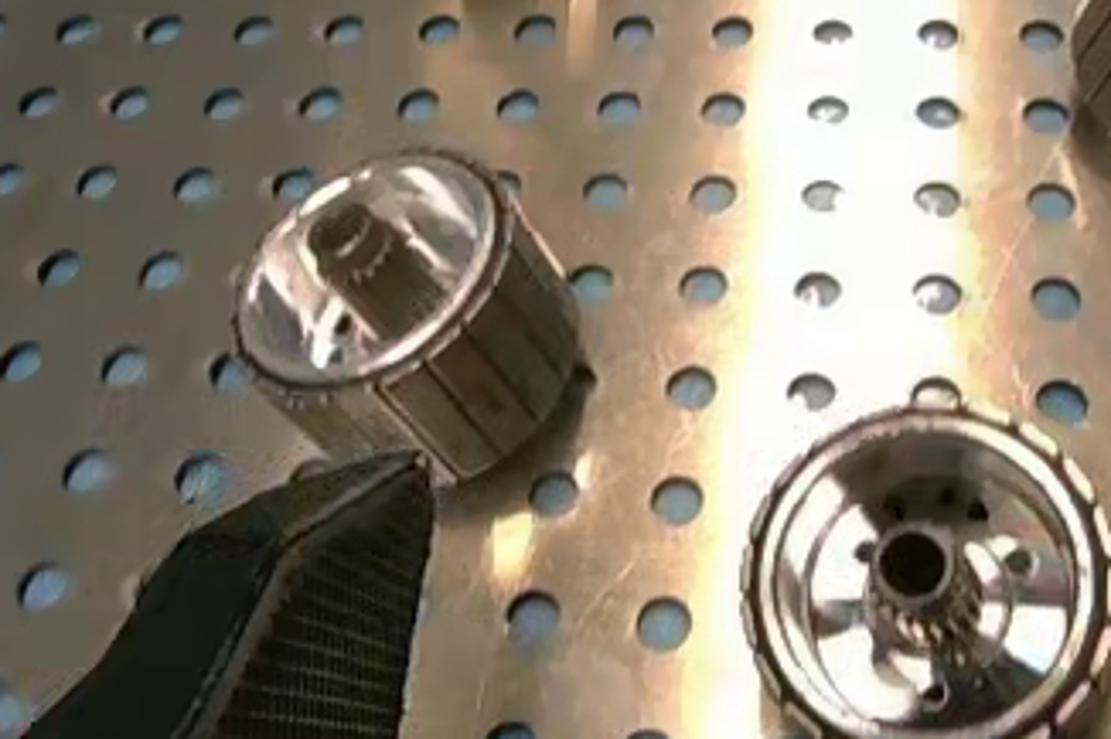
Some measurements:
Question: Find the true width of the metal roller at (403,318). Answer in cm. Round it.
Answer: 3

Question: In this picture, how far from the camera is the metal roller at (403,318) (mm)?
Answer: 143

